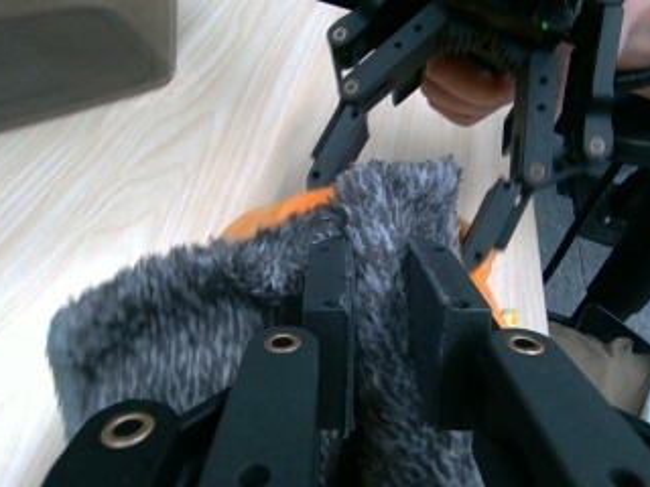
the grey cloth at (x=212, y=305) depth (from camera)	102 millimetres
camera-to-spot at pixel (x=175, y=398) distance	99 millimetres
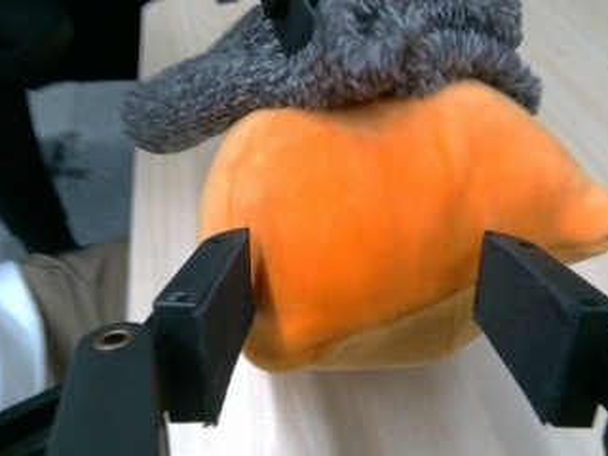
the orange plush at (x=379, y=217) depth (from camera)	114 millimetres
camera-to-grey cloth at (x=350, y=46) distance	112 millimetres
